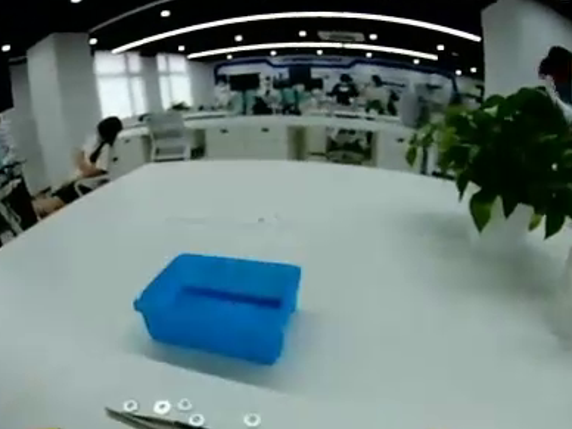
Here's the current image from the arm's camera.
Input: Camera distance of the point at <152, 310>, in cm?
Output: 29.3 centimeters.
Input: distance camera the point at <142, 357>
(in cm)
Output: 28.7 centimeters.
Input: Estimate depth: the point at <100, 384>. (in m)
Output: 0.245 meters.
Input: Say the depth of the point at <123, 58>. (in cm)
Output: 495.5 centimeters.
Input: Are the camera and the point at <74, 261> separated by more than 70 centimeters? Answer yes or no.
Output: No.
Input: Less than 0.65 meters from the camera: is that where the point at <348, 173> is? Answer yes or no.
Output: No.
